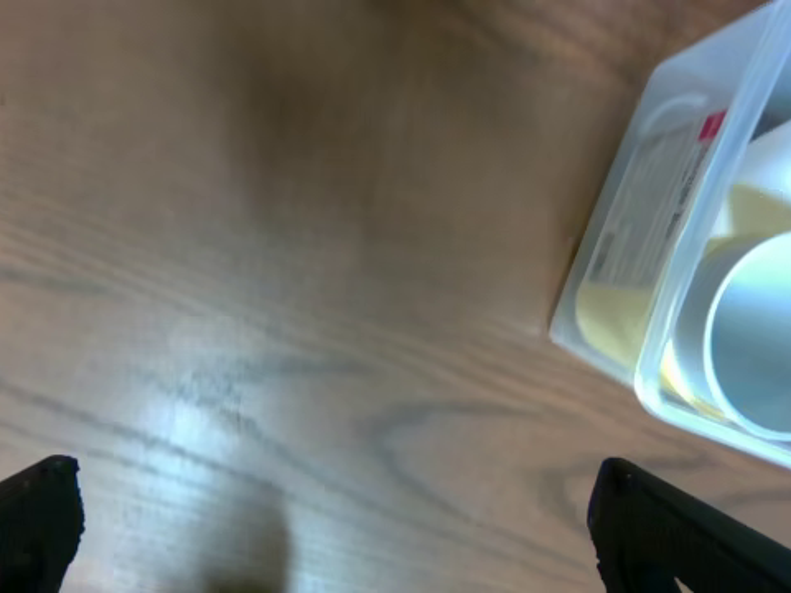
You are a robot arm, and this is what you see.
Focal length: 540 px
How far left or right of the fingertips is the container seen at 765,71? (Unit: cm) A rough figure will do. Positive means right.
16
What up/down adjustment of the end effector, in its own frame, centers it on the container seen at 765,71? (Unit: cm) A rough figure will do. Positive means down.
-6
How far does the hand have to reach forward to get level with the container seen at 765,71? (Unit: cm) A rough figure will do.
14
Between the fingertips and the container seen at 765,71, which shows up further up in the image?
the container seen at 765,71
